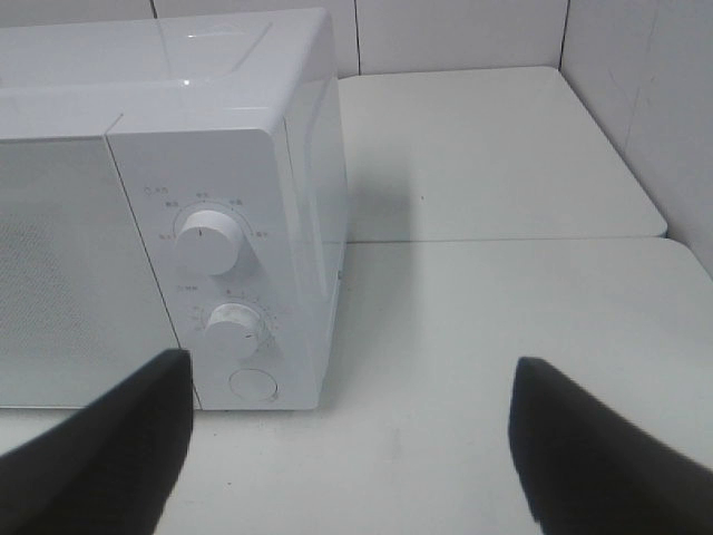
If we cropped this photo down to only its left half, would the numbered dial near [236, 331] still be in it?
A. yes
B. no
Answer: A. yes
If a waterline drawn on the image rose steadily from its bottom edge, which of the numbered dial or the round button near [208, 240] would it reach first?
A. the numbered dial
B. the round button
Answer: A. the numbered dial
